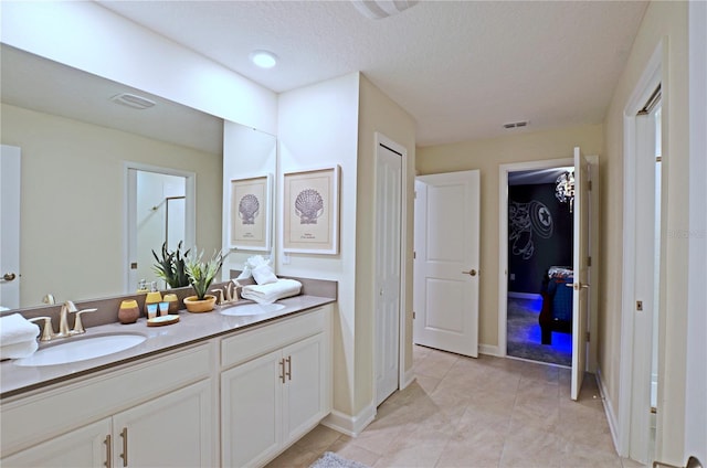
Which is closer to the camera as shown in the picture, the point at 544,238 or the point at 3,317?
the point at 3,317

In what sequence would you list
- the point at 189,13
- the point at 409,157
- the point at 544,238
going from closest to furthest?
the point at 189,13 < the point at 409,157 < the point at 544,238

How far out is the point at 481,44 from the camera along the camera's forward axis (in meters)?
1.87

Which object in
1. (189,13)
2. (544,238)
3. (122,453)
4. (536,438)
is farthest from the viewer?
(544,238)

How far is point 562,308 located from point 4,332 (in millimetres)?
4778

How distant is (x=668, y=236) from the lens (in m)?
1.23

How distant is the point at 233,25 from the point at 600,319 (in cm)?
374

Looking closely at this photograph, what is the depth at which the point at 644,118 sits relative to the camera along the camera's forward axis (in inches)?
74.9

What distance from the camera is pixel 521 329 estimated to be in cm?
467

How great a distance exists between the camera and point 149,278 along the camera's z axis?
6.08 feet

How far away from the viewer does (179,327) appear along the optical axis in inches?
63.2

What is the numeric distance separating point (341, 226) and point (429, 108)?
4.58 ft

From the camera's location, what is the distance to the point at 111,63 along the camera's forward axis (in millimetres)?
1634

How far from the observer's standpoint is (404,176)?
9.37ft

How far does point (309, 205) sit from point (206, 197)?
2.28ft

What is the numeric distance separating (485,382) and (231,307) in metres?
2.35

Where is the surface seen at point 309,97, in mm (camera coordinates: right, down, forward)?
(-324, -1011, 2410)

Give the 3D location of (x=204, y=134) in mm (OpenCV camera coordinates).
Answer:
(-969, -652, 2121)

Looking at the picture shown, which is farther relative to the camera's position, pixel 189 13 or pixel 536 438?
pixel 536 438

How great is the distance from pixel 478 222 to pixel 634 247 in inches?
65.9

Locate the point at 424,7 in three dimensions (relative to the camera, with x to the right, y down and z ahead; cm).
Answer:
(34, -109, 156)

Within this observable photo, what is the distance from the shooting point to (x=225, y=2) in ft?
5.08

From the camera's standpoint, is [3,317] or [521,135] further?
[521,135]
